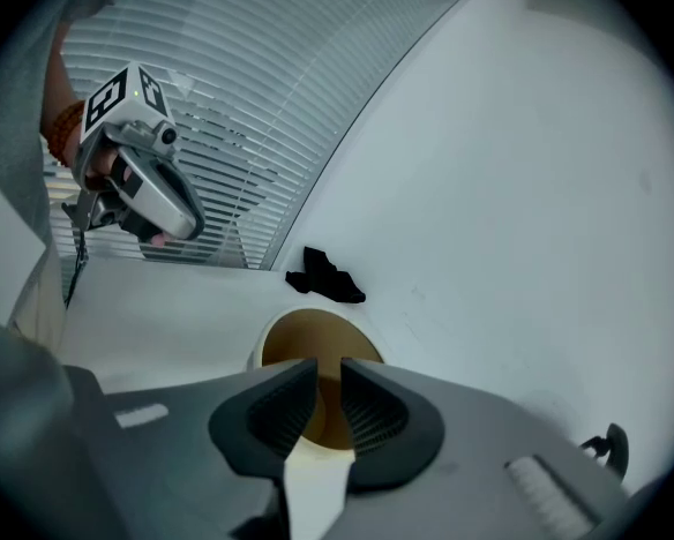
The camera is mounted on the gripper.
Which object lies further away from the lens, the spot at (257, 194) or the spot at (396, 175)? The spot at (396, 175).
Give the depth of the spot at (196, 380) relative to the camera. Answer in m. Around 0.204 m.
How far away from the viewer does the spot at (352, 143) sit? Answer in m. Around 0.381 m.
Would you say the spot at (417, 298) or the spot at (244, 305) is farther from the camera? The spot at (417, 298).
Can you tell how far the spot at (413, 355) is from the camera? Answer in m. Around 0.503 m.
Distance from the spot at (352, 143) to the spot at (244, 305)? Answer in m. Around 0.480 m.
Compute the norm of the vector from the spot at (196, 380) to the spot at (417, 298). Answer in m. Around 0.581 m.
